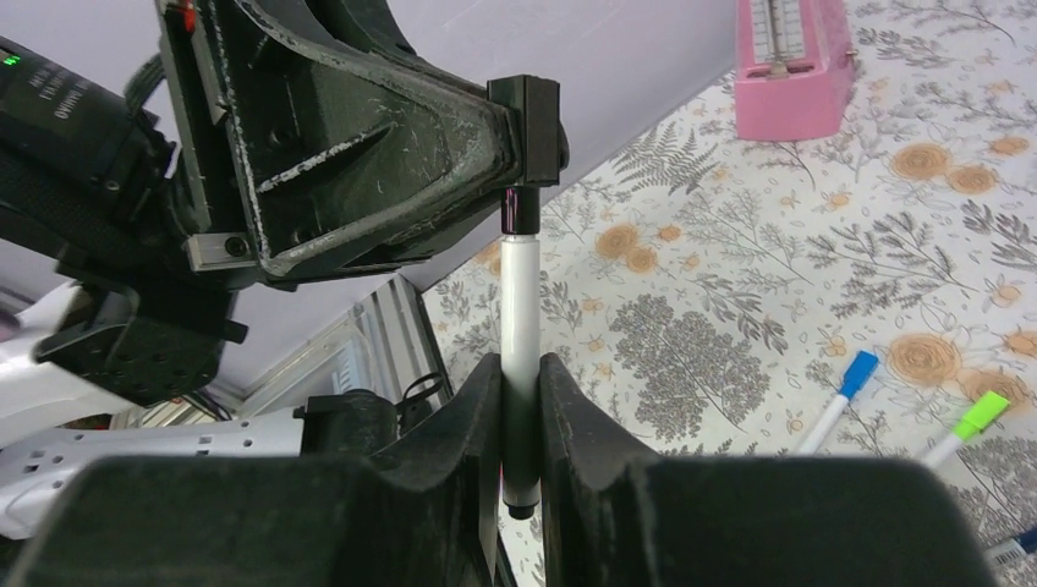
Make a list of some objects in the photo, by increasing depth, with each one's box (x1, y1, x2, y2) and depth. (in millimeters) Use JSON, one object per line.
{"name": "green-capped white marker", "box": [920, 391, 1010, 470], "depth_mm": 315}
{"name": "blue-capped white marker", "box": [792, 351, 878, 455], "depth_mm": 362}

